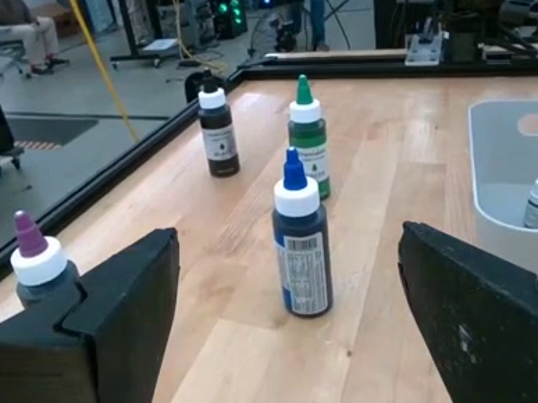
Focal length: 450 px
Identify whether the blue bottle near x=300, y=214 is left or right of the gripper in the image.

Right.

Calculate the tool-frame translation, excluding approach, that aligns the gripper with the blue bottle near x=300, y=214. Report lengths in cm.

Right: 2.4 centimetres; down: 7.0 centimetres.

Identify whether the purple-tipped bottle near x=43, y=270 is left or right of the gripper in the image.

Left.

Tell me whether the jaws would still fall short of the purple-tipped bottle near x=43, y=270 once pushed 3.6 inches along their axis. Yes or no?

Yes.

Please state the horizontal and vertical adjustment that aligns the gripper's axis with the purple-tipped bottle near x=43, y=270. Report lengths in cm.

Left: 12.3 centimetres; down: 8.9 centimetres.

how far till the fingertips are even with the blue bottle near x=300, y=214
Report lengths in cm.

Roughly 14.8 centimetres.

